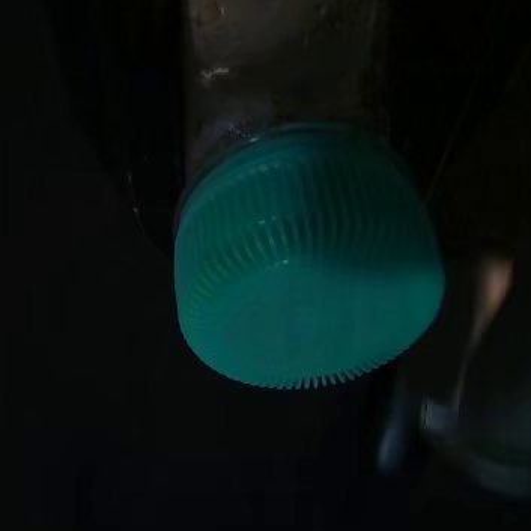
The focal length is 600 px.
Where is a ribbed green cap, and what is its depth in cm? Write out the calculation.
Pixel: (312, 274)
Opposite edges: (176, 295), (429, 222)
Size in pixels = √((429 − 176)² + (295 − 222)²) = 263 px
Physical size ≈ 3.0 cm
Distance from the camera = focal length × physical size ÷ size in pixels = 600 × 3.0 ÷ 263 = 6.8 cm
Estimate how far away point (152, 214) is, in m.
0.076
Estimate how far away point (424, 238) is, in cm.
6.7
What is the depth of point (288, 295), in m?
0.065
